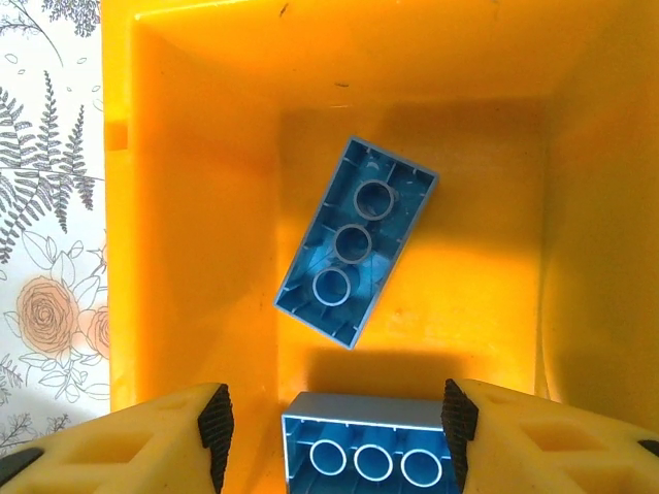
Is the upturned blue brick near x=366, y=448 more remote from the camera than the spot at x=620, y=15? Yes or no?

Yes.

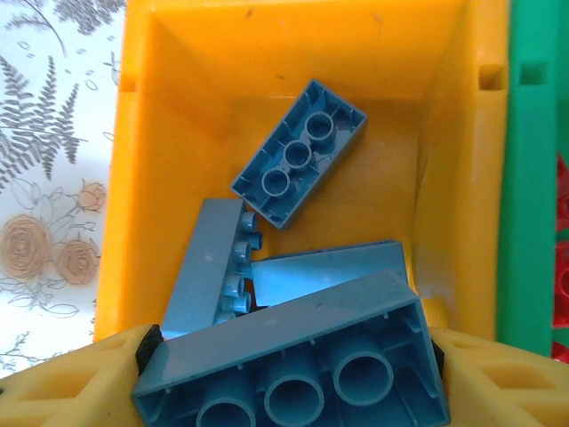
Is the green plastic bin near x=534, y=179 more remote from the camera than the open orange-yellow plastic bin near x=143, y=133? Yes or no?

No.

